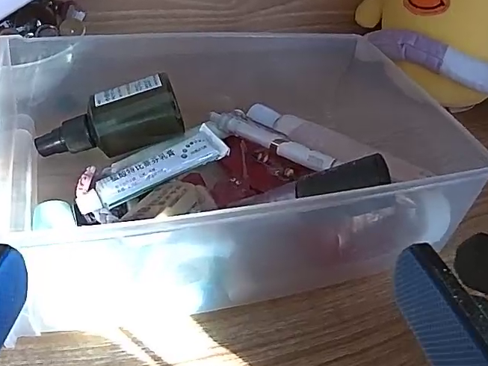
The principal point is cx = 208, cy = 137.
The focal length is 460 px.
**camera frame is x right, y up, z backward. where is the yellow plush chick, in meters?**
(0.201, 0.093, -0.337)

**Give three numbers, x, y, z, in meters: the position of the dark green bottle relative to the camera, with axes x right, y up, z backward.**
(-0.049, 0.002, -0.268)

